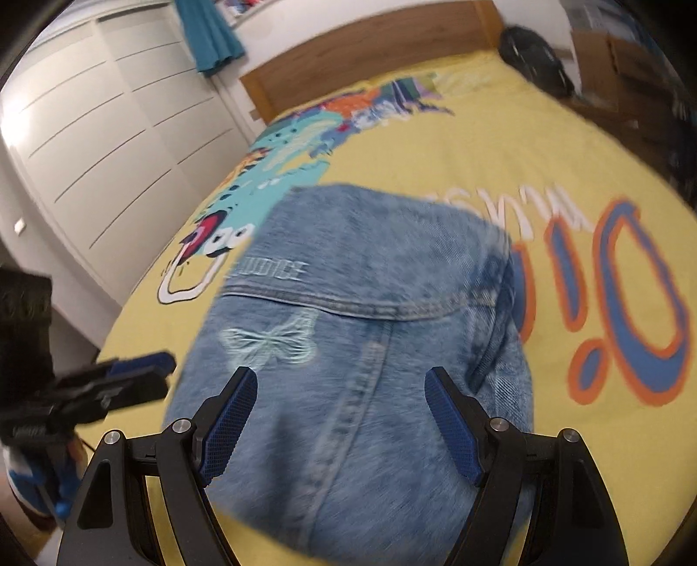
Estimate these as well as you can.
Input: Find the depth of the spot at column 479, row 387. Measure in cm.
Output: ~13.5 cm.
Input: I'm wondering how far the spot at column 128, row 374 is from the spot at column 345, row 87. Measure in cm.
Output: ~158.8 cm.
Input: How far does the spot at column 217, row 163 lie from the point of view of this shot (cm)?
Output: ~141.1 cm.
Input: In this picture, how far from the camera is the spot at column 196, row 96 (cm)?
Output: ~116.7 cm.
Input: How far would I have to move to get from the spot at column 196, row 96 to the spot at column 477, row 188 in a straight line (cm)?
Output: ~183.5 cm.
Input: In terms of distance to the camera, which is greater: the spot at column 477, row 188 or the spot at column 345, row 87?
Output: The spot at column 345, row 87.
